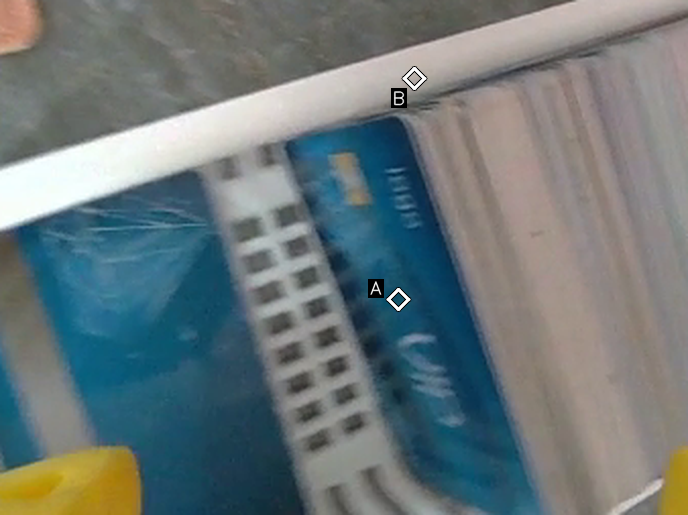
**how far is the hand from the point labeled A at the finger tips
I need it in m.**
Around 0.066 meters, I'd say.

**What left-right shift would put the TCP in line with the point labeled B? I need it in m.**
0.002 meters to the right to line up with the point labeled B.

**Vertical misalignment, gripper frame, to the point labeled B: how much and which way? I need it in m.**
Shift 0.025 meters up to line up.

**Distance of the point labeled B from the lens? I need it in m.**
Around 0.150 meters.

